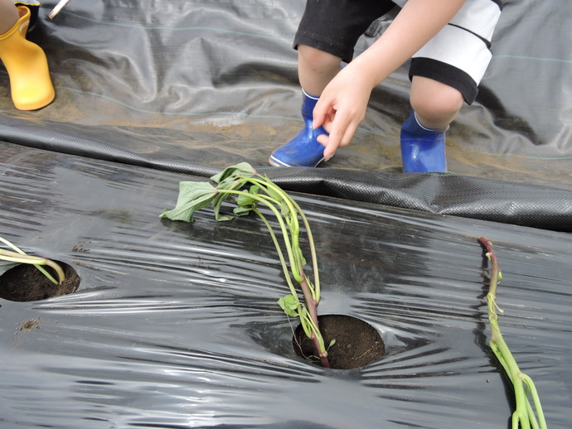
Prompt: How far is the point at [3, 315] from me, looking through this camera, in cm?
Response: 59.1 cm

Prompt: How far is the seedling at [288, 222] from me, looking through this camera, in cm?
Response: 61.8 cm

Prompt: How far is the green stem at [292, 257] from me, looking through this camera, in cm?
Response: 59.7 cm

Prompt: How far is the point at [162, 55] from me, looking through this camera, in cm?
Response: 119.5 cm

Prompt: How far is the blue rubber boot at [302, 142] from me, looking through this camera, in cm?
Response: 100.2 cm

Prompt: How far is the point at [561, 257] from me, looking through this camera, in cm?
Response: 69.4 cm

